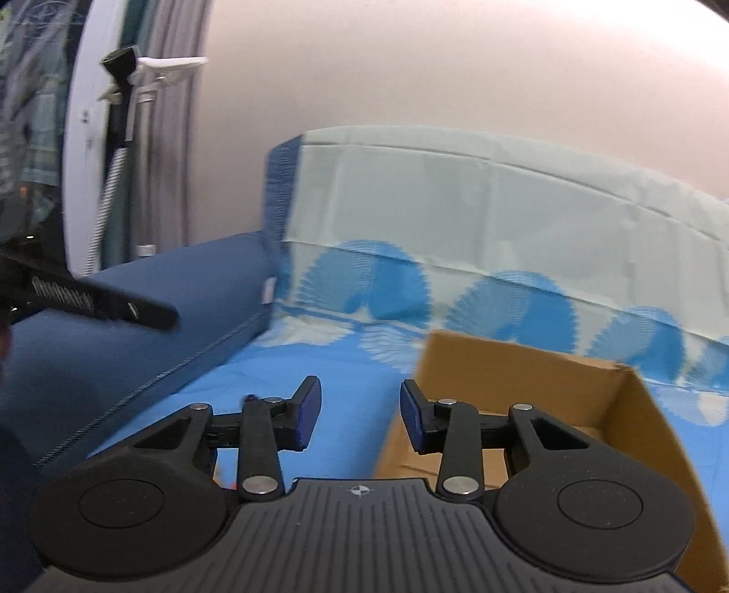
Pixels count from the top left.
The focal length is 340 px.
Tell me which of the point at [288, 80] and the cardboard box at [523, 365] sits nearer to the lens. cardboard box at [523, 365]
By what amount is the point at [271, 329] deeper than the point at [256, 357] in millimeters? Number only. 137
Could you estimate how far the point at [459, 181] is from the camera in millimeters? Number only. 592
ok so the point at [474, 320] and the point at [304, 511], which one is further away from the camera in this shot point at [474, 320]
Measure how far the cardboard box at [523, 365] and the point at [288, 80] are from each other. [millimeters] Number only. 905
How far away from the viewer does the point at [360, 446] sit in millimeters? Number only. 392
